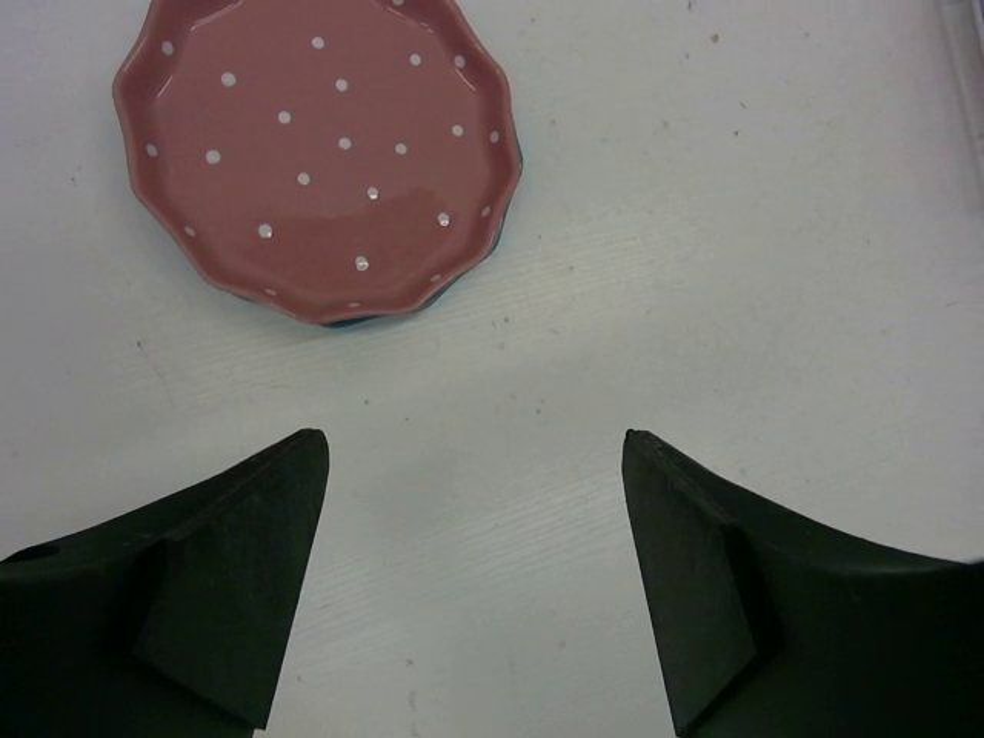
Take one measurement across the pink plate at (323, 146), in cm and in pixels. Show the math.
Physical span ≈ 19.2 cm
Opposite edges: (128, 161), (520, 161)
Span in the image = 520 - 128 = 392 px
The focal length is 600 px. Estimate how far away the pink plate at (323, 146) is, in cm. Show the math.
Depth = focal length * physical span / span in the image = 600 * 19.2 / 392 = 29.4 cm
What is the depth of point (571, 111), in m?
0.367
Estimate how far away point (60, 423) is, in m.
0.307
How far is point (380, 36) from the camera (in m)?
0.317
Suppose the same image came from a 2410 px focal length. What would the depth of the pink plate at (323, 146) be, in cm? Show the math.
Depth = focal length * physical span / span in the image = 2410 * 19.2 / 392 = 118.0 cm
